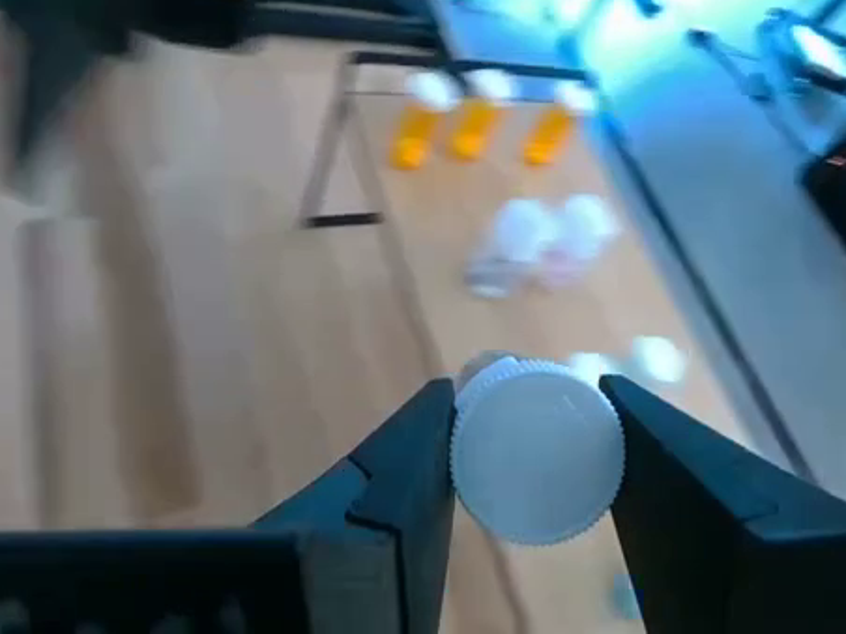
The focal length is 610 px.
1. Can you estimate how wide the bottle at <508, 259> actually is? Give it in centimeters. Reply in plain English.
Around 3.2 cm, I'd say.
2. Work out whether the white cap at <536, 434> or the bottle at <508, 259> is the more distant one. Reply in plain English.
The bottle.
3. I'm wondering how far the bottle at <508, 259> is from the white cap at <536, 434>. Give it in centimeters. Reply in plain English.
Estimated: 25.8 cm.
